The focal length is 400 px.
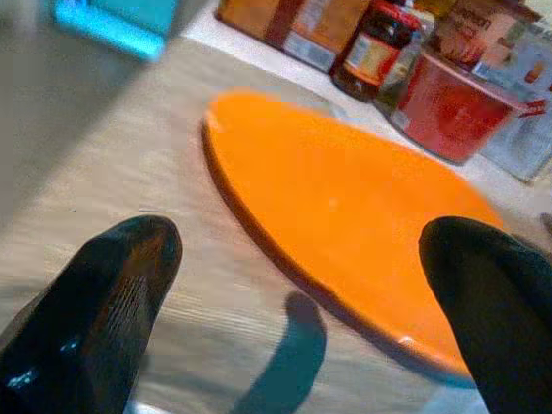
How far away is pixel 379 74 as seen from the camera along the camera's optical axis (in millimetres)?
484

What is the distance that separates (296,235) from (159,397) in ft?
0.29

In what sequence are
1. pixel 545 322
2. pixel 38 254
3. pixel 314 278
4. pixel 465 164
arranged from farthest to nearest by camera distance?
pixel 465 164, pixel 314 278, pixel 38 254, pixel 545 322

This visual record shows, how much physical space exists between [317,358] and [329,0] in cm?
44.3

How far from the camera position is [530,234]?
0.39 m

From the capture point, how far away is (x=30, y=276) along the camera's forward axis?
133 millimetres

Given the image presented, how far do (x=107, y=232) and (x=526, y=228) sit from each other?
1.375 feet

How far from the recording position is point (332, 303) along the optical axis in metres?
0.18

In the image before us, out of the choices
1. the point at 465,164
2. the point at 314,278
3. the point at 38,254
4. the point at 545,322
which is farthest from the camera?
the point at 465,164

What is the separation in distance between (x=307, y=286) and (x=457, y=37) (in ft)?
1.31

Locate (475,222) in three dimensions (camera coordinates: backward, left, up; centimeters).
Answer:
(-9.2, -4.5, -0.4)

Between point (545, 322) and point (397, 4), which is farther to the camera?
point (397, 4)

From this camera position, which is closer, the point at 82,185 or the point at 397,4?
the point at 82,185

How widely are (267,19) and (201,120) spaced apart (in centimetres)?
29.7

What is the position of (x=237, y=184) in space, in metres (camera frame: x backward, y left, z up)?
(-0.203, 0.019, 0.012)

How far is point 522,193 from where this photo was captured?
49.0cm

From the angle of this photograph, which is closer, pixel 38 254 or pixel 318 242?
pixel 38 254

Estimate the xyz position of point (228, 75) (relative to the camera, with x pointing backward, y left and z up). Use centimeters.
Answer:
(-35.4, 4.2, 11.7)

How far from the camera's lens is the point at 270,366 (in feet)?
0.51

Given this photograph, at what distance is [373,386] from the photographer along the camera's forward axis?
0.17 meters

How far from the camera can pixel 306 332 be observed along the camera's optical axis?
0.536ft

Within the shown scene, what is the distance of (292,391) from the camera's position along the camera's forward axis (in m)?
0.16

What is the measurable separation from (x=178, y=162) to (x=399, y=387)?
0.491 ft
